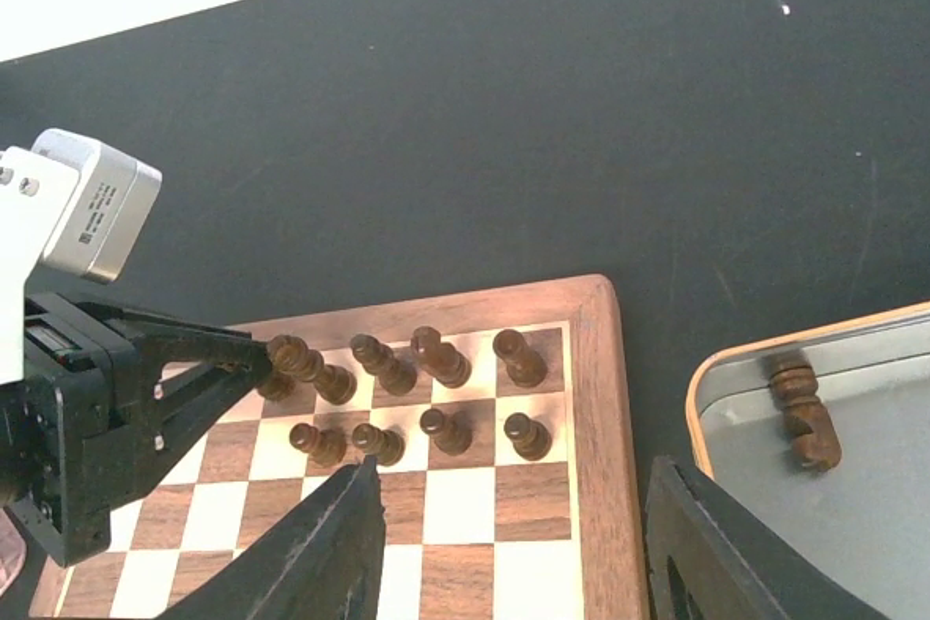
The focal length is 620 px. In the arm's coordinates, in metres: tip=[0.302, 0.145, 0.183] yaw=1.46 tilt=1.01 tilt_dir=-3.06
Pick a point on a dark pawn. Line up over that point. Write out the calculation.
Dark pawn: pixel (526, 365)
Going straight down, the gripper lands at: (633, 579)
Error right in the picture ~ -0.034 m
Error up in the picture ~ 0.080 m
Picture right, in the arm's axes = (cos(yaw), sin(yaw)) = (cos(1.46), sin(1.46)) = (0.111, 0.994)
Picture up, in the arm's axes = (-sin(yaw), cos(yaw)) = (-0.994, 0.111)
Move = error right * picture right + error up * picture up = -0.034 * (0.111, 0.994) + 0.080 * (-0.994, 0.111) = (-0.083, -0.025) m
New position = tip + move = (0.302, 0.145) + (-0.083, -0.025) = (0.219, 0.120) m
Distance to move = sqrt((-0.083)**2 + (-0.025)**2) = 0.087 m
Lined up before the move (within 0.02 m)? 0.087 >= 0.02, so no
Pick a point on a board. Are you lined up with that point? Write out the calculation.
Board: pixel (505, 543)
Going straight down, the gripper lands at: (633, 579)
Error right in the picture ~ -0.048 m
Error up in the picture ~ 0.014 m
Picture right, in the arm's axes = (cos(yaw), sin(yaw)) = (cos(1.46), sin(1.46)) = (0.111, 0.994)
Picture up, in the arm's axes = (-sin(yaw), cos(yaw)) = (-0.994, 0.111)
Move = error right * picture right + error up * picture up = -0.048 * (0.111, 0.994) + 0.014 * (-0.994, 0.111) = (-0.019, -0.046) m
New position = tip + move = (0.302, 0.145) + (-0.019, -0.046) = (0.283, 0.099) m
Distance to move = sqrt((-0.019)**2 + (-0.046)**2) = 0.050 m
Lined up (within 0.02 m)? 0.050 >= 0.02, so no
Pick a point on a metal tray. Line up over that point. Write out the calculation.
Metal tray: pixel (904, 523)
Going straight down, the gripper lands at: (633, 579)
Error right in the picture ~ 0.097 m
Error up in the picture ~ 0.018 m
Picture right, in the arm's axes = (cos(yaw), sin(yaw)) = (cos(1.46), sin(1.46)) = (0.111, 0.994)
Picture up, in the arm's axes = (-sin(yaw), cos(yaw)) = (-0.994, 0.111)
Move = error right * picture right + error up * picture up = 0.097 * (0.111, 0.994) + 0.018 * (-0.994, 0.111) = (-0.007, 0.098) m
New position = tip + move = (0.302, 0.145) + (-0.007, 0.098) = (0.295, 0.243) m
Distance to move = sqrt((-0.007)**2 + 0.098**2) = 0.098 m
Lined up before the move (within 0.02 m)? 0.098 >= 0.02, so no
